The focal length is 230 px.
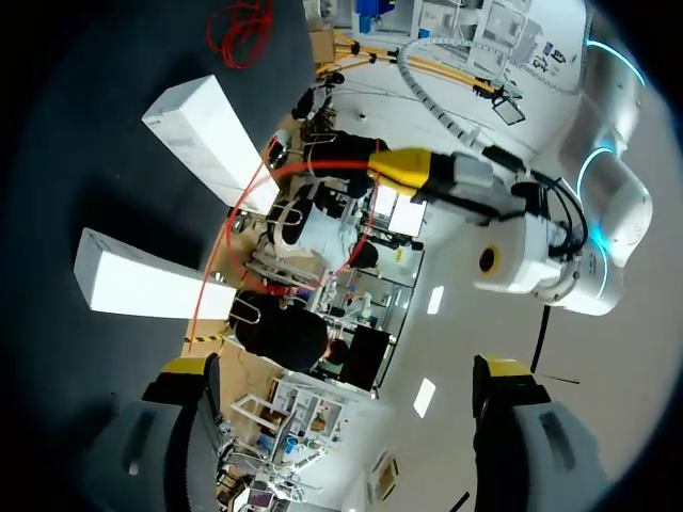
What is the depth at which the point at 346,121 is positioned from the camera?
8.465ft

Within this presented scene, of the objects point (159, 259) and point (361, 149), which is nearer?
point (159, 259)

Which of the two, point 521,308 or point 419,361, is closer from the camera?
point 521,308

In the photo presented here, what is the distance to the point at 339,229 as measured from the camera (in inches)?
56.87

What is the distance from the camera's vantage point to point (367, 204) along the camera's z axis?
2447mm

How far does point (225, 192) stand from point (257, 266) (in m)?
1.758

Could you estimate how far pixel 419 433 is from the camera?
248.8 cm

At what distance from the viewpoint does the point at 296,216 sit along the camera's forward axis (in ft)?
4.311

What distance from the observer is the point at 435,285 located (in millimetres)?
4919

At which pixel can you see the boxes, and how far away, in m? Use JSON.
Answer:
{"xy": [211, 137], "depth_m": 0.205}

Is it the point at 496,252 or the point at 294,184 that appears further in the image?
the point at 294,184

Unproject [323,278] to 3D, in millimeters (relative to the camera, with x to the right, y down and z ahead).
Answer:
(-193, 150, 1857)

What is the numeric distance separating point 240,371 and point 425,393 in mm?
2834

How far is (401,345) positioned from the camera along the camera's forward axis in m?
5.505

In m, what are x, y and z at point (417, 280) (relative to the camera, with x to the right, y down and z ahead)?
(1.910, 0.521, 5.881)

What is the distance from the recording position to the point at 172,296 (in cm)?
22.2

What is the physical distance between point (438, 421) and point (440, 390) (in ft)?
1.684

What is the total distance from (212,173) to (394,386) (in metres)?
5.572
